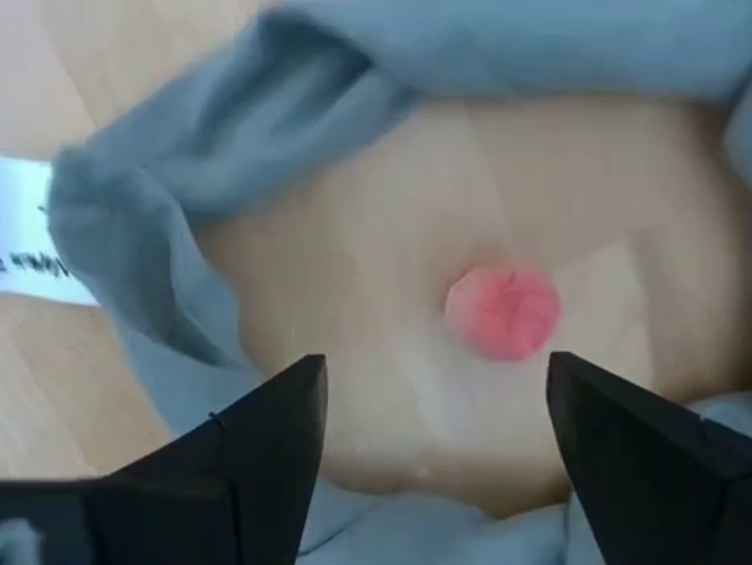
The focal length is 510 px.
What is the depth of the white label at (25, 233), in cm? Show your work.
Physical size ≈ 3.6 cm
Endpoints: (25, 158), (25, 294)
Apparent size = 294 - 158 = 136 px
Distance from the camera = focal length · physical size / apparent size = 510 · 3.6 / 136 = 13.5 cm
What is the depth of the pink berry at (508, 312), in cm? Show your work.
Physical size ≈ 3.3 cm
Endpoints: (445, 312), (560, 312)
Apparent size = 560 - 445 = 115 px
Distance from the camera = focal length · physical size / apparent size = 510 · 3.3 / 115 = 14.6 cm
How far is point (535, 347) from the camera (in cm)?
14.0
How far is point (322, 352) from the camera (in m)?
0.154
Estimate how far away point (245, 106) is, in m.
0.122
